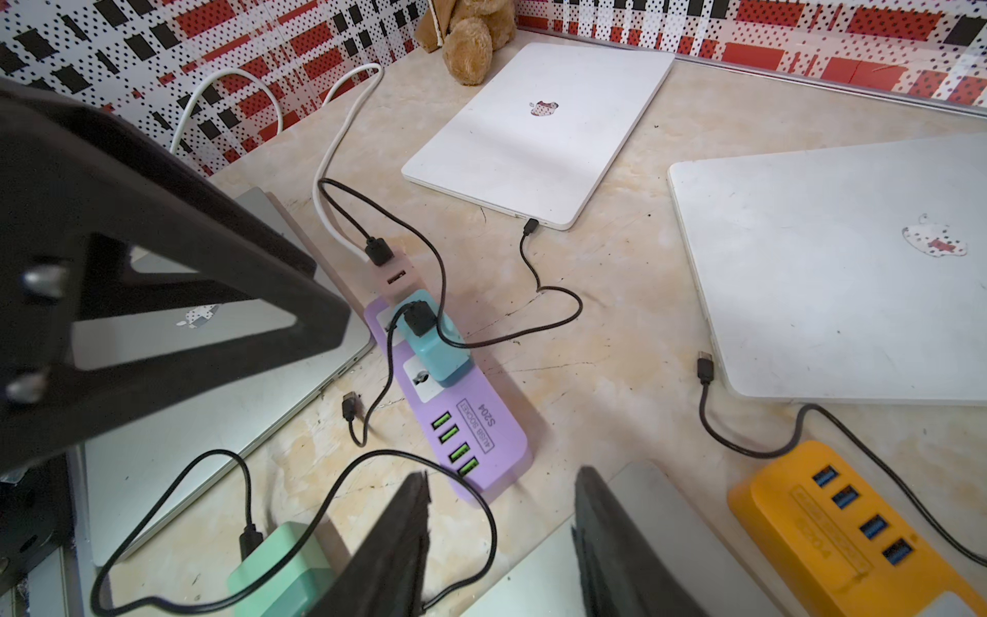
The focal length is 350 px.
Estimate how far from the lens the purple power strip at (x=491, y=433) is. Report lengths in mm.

about 202 millimetres

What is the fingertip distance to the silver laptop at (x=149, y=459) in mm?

about 310 millimetres

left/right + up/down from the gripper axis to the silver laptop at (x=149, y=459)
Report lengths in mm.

left by 260 millimetres, then down by 123 millimetres

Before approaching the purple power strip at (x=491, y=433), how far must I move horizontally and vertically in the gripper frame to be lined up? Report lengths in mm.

left by 4 millimetres, then down by 66 millimetres

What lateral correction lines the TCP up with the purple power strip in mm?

left by 4 millimetres

